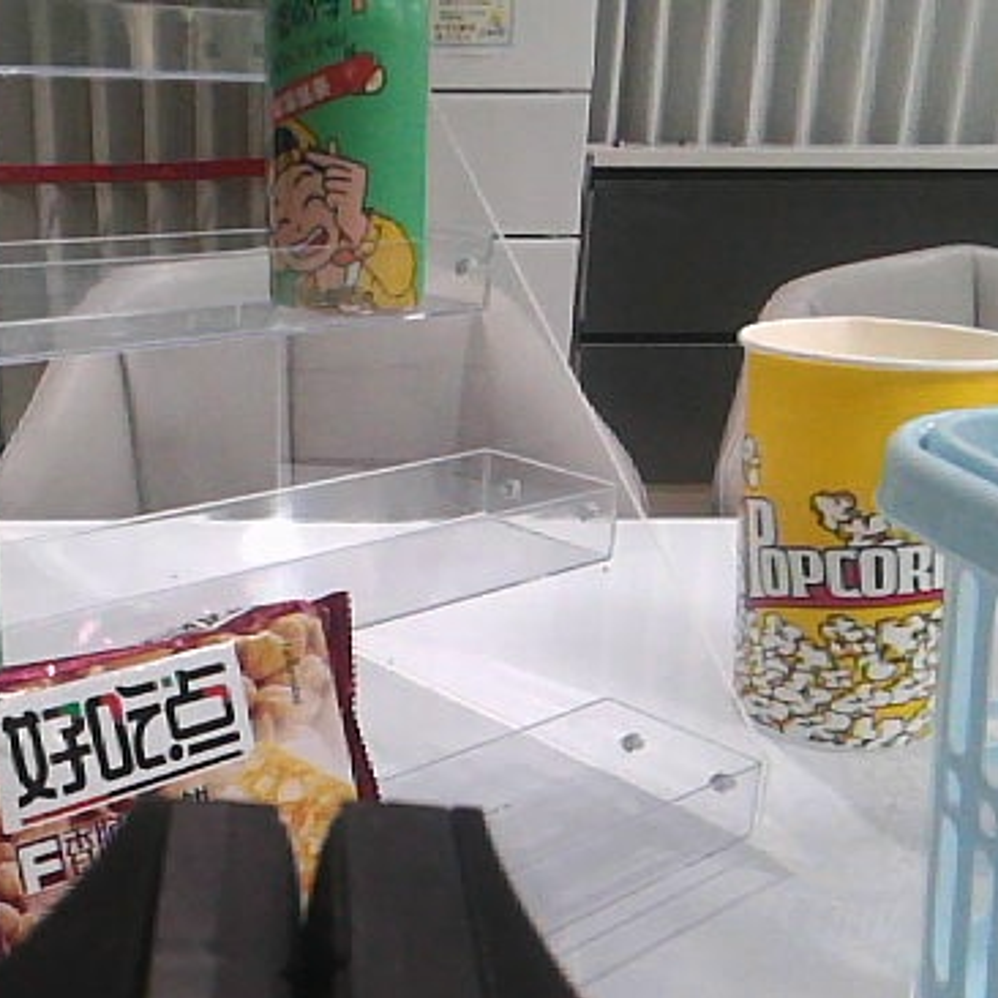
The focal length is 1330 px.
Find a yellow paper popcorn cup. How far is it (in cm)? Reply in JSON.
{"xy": [841, 516], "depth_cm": 56.3}
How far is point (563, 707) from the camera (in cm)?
65.5
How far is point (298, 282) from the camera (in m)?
0.54
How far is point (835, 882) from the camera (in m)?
0.50
